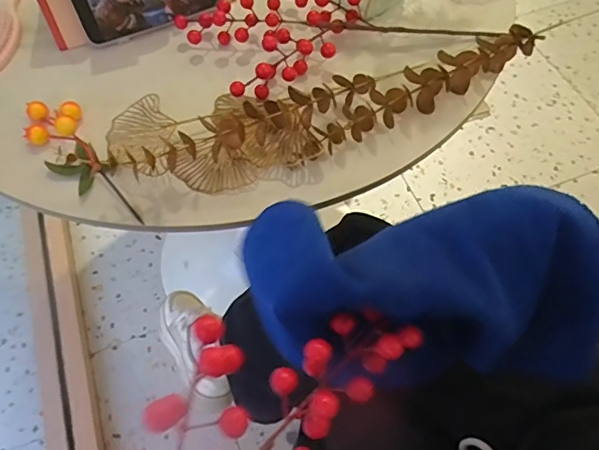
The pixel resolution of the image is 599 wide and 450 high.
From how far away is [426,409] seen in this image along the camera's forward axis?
48.3 centimetres

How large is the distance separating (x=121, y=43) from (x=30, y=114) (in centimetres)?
12.5

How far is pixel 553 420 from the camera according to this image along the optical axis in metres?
0.40

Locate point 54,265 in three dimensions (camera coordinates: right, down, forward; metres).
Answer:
(-0.544, 0.089, 1.127)

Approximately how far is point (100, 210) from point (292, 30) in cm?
28.0

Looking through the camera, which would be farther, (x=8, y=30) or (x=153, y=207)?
(x=8, y=30)

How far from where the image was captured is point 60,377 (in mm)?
1015

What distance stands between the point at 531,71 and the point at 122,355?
1295 millimetres

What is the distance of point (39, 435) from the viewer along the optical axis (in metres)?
1.01

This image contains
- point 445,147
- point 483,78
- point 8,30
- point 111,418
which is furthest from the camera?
point 445,147

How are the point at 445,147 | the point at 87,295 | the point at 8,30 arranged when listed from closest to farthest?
1. the point at 8,30
2. the point at 87,295
3. the point at 445,147

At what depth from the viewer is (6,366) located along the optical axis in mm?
1090

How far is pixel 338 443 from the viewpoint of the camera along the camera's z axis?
1.652 feet

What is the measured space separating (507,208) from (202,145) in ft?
0.89

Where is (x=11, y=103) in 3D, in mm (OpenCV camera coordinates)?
(-280, -118, 493)

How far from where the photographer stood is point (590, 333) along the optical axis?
0.34 m

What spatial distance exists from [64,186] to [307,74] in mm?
251

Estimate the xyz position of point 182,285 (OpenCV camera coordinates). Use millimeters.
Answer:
(-268, 139, 1166)

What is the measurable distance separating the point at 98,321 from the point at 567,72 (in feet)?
4.59

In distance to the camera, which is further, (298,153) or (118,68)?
(118,68)

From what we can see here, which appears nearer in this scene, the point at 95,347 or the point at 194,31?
the point at 194,31

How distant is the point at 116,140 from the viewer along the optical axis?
45.0 centimetres

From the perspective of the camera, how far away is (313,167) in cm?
45.3
